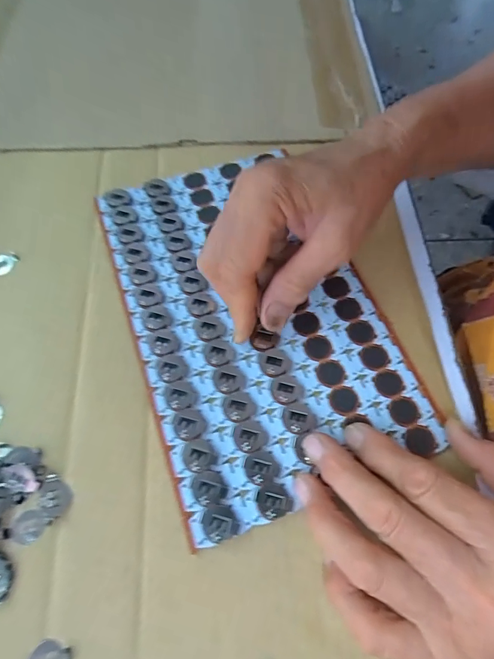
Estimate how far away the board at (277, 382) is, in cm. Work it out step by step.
Edges: (190, 172), (285, 515)
Real size: about 23.4 cm
Size in pixels = sqrt((285 - 190)^2 + (515 - 172)^2) = 356 px
Focal length: about 400 px
Distance from the camera = focal length * real size / size in pixels = 400 * 23.4 / 356 = 26.3 cm
